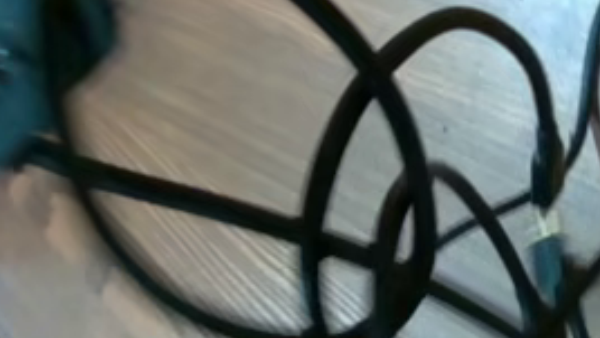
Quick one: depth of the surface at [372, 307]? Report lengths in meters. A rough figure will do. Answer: around 0.41 m
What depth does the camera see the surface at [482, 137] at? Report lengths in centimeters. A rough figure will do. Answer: around 37 cm
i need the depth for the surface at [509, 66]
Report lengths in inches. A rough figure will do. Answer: around 14 in
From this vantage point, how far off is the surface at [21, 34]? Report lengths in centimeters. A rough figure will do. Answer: around 14 cm
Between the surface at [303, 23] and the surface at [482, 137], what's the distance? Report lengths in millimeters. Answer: around 163 mm
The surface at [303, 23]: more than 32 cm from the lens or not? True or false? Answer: true
